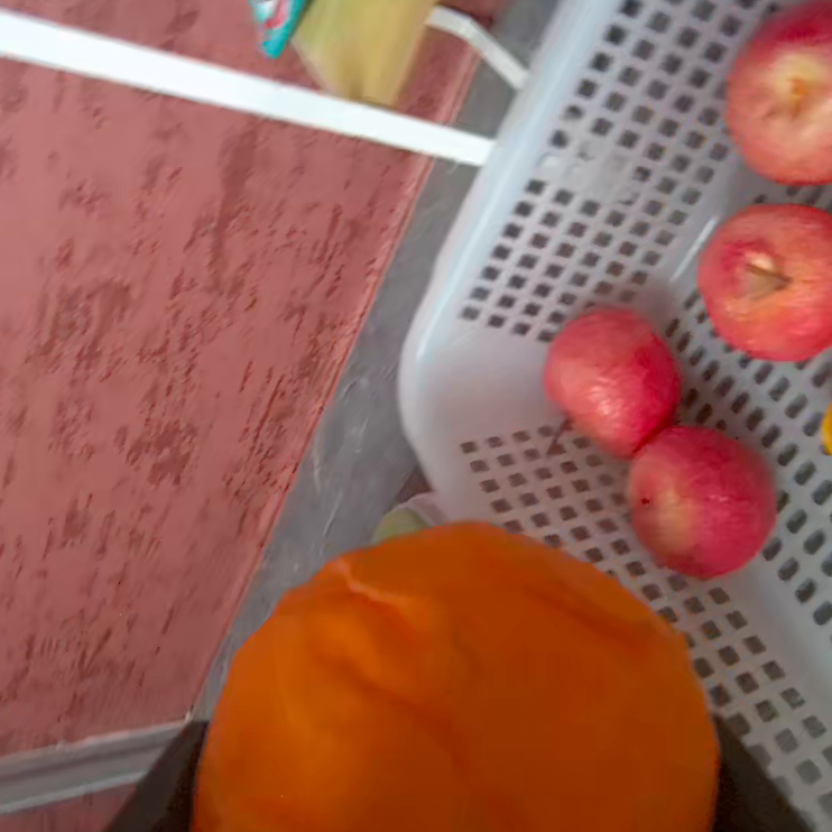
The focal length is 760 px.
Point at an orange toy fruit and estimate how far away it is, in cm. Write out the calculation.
Pixel: (463, 759)
Edge pixels: (197, 775), (717, 775)
Size in pixels = 717 - 197 = 520 px
True size ≈ 5.7 cm
Depth = focal length × true size / size in pixels = 760 × 5.7 / 520 = 8.3 cm
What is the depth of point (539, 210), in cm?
32.0
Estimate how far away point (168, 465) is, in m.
0.633
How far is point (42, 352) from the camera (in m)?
0.518
